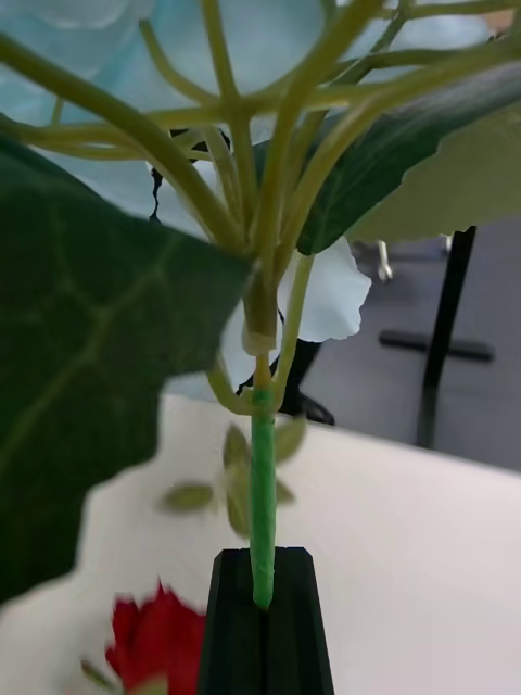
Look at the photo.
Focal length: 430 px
Would you say the spot at (397, 426) lies more than 90 centimetres from where the camera is? Yes or no?
Answer:
Yes
How far back from the lens is the spot at (200, 567)? Roughly is fine. Tell me briefly.
Answer:
I'd estimate 36 centimetres.
The spot at (181, 573) is how far from the camera? Roughly is fine. Tell me briefly.
Answer:
Estimated at 36 centimetres.
If you stretched a string from the spot at (441, 581) straight to the spot at (397, 426), how long would it be? Roughly is fine. Tell me briefly.
Answer:
About 102 centimetres.
the depth at the spot at (493, 416)? Roughly is fine. Tell me briefly.
Answer:
It's about 127 centimetres away.
the spot at (462, 413) or the spot at (441, 581) nearer to camera
Tell me briefly.
Answer:
Pretty sure it's the spot at (441, 581).
How far does the spot at (447, 316) lie from the point of view of this shot? Roughly is fine. Tell me briefly.
Answer:
About 113 centimetres from the camera.
